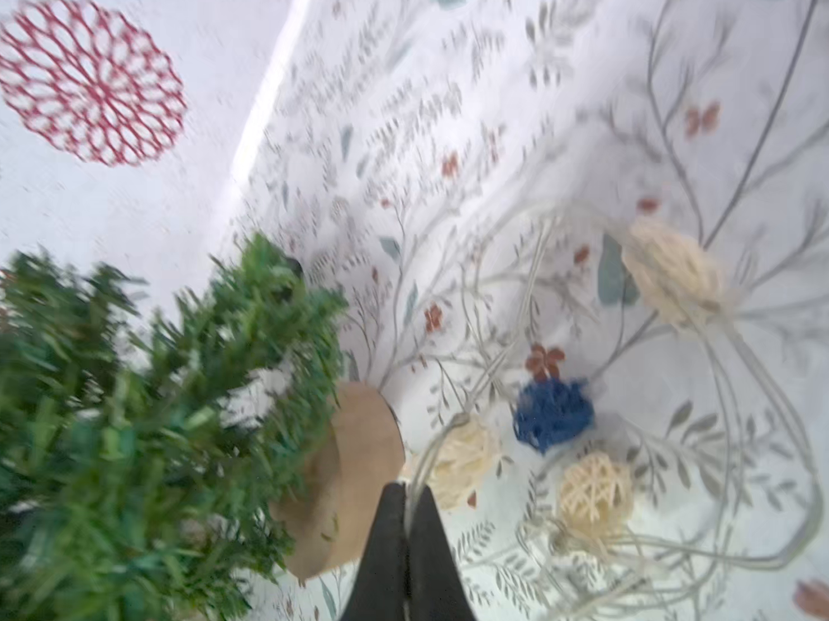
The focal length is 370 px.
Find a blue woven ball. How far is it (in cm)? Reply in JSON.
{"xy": [554, 411], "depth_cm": 16.5}
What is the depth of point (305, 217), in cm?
37.4
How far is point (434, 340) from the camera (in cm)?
23.2
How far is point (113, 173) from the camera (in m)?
0.49
